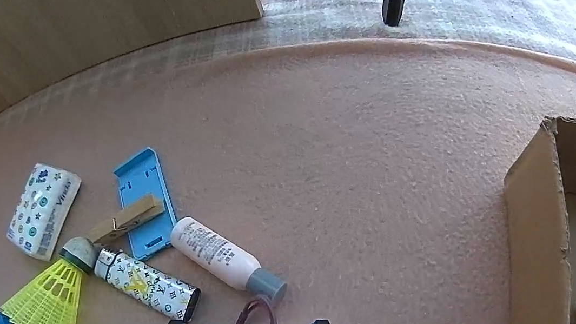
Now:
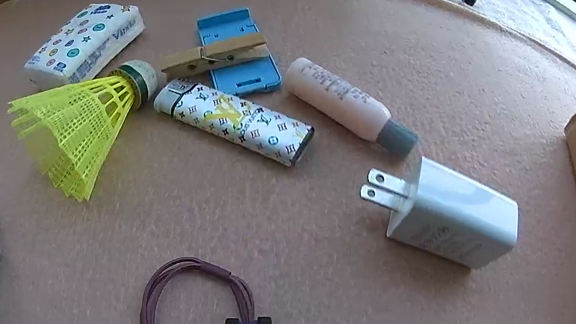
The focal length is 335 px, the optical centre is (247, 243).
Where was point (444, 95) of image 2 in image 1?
[333, 200]
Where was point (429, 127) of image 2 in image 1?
[310, 250]
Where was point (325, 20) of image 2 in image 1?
[219, 133]
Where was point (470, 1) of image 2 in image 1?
[393, 20]
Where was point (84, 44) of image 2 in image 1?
[37, 221]
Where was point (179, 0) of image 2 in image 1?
[104, 134]
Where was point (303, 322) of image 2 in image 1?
out of view
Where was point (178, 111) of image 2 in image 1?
[109, 281]
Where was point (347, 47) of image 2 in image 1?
[236, 168]
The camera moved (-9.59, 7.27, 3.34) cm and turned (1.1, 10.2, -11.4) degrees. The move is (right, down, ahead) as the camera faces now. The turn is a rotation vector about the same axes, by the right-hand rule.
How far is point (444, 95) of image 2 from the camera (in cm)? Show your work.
Same point in image 1: (333, 200)
Lens distortion: too large to triangulate
Depth: about 15.6 cm
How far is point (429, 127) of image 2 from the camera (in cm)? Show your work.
Same point in image 1: (310, 250)
Lens distortion: too large to triangulate
Depth: about 15.0 cm
